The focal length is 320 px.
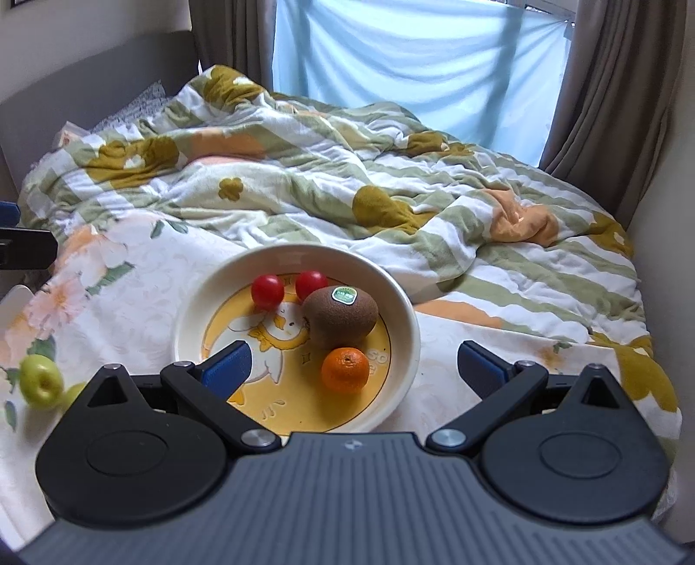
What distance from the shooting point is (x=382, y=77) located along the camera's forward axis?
1.219 metres

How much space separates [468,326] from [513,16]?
1240mm

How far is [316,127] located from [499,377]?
873 mm

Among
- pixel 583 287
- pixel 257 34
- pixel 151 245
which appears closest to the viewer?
pixel 151 245

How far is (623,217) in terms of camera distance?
88.6 centimetres

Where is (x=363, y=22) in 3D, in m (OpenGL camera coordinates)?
(0.050, 1.028, -1.076)

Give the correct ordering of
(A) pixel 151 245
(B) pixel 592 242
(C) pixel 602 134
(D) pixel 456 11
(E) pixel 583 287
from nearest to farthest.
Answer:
(A) pixel 151 245
(E) pixel 583 287
(B) pixel 592 242
(C) pixel 602 134
(D) pixel 456 11

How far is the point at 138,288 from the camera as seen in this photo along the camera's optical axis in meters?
0.289

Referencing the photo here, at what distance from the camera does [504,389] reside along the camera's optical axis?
7.4 cm

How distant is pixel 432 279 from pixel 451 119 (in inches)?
39.07

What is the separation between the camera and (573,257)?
2.077 feet

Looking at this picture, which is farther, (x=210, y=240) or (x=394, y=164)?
(x=394, y=164)

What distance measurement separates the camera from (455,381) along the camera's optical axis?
0.810ft

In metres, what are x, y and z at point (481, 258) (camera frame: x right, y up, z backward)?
(0.270, 0.019, -0.640)

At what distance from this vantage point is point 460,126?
1.224 metres

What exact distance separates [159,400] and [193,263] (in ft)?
0.894

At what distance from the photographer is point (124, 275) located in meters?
0.299

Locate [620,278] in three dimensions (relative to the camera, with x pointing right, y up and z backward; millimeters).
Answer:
(636, -27, -571)

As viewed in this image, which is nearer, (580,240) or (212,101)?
(580,240)

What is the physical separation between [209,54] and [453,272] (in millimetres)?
1494

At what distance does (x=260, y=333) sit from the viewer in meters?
0.263

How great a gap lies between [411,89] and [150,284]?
127.5 centimetres

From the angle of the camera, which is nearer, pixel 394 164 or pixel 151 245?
pixel 151 245
